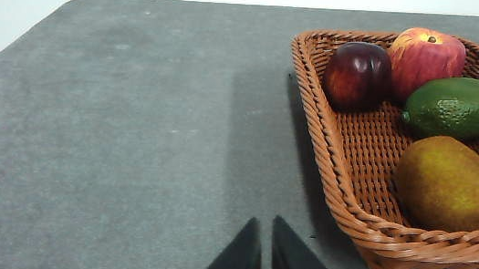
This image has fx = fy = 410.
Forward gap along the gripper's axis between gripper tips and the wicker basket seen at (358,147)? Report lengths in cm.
21.3 cm
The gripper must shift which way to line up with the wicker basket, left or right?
right
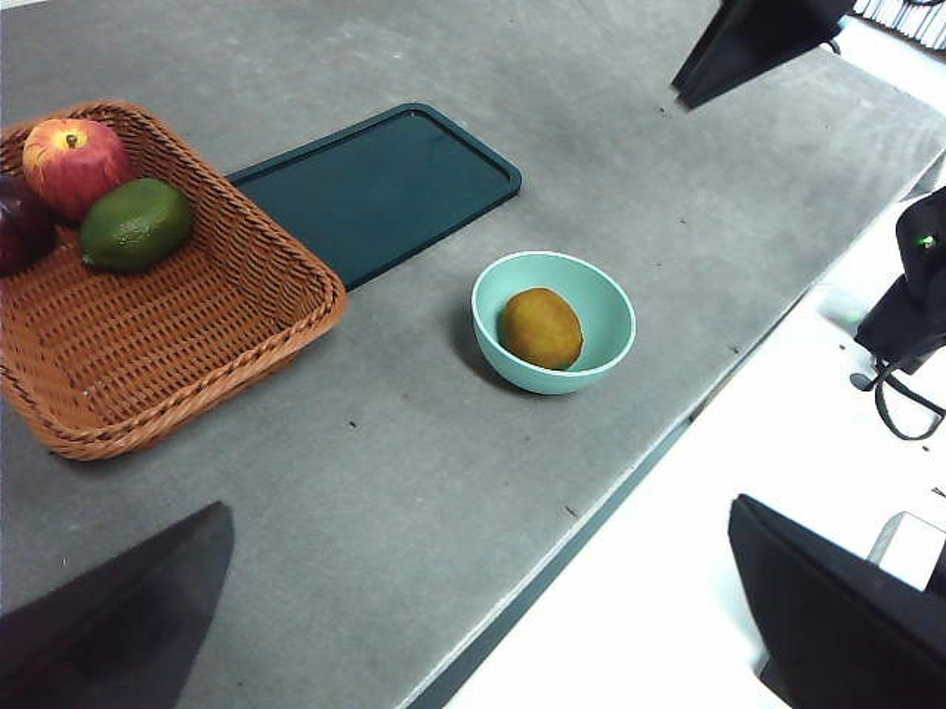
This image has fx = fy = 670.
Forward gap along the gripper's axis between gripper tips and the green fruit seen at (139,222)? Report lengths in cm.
36.2 cm
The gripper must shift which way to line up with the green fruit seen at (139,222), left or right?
left
